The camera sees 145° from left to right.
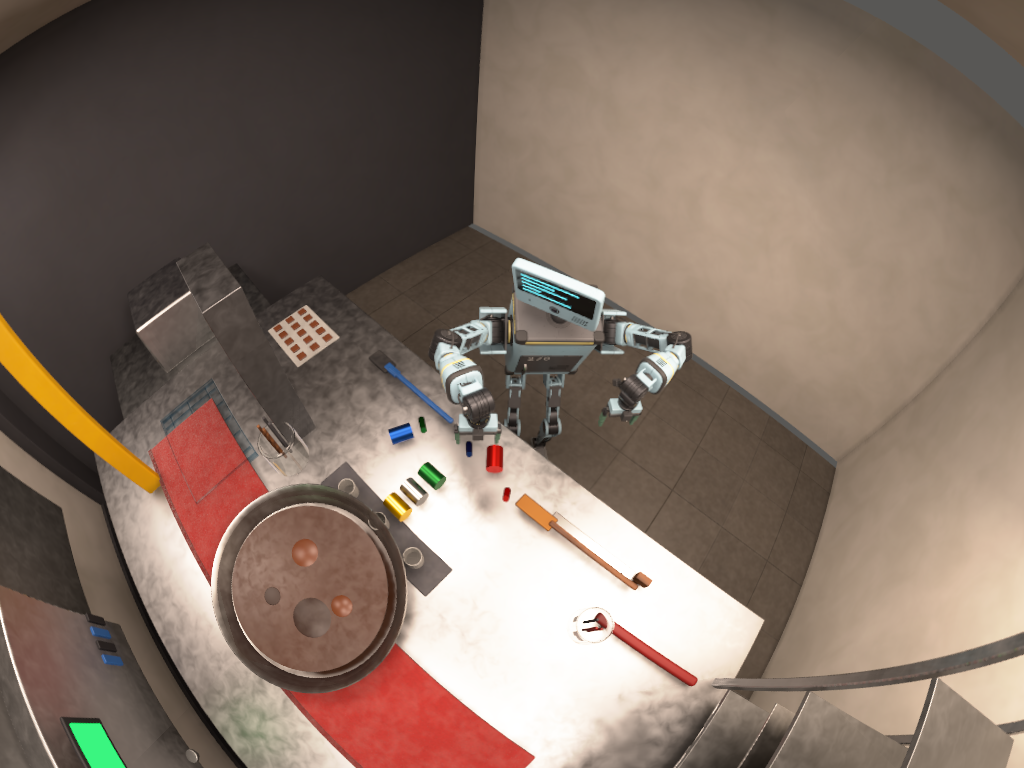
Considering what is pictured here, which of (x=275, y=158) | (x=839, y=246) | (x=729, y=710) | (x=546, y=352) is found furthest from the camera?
(x=275, y=158)

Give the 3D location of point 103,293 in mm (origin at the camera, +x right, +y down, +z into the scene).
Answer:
(-2494, -553, 1510)

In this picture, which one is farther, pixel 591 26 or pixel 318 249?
pixel 318 249

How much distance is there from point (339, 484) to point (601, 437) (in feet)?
6.051

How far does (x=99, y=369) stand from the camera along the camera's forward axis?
1683mm

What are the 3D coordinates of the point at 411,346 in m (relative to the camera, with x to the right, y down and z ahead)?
(-0.781, -0.291, 3.061)

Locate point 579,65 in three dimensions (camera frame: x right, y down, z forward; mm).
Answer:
(494, -2330, 2282)

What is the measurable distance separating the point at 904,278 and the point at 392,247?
4.076m

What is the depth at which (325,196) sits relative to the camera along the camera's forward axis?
8.440 ft

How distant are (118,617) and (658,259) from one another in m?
4.549

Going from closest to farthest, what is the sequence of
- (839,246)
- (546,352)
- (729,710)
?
1. (729,710)
2. (546,352)
3. (839,246)

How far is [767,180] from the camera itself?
1.992m

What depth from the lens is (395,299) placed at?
11.032 feet

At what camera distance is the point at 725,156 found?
209.0cm

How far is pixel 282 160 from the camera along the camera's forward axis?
2.105 meters

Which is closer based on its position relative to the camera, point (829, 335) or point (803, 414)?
point (829, 335)

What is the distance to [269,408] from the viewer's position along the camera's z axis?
4.198 ft

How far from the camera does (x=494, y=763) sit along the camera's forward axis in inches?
34.27

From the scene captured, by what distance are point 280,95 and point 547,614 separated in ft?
10.104

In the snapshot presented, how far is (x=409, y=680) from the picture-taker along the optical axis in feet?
3.352

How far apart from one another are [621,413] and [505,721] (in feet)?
3.665

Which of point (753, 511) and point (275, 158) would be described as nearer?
point (275, 158)

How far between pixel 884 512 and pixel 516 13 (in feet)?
14.400
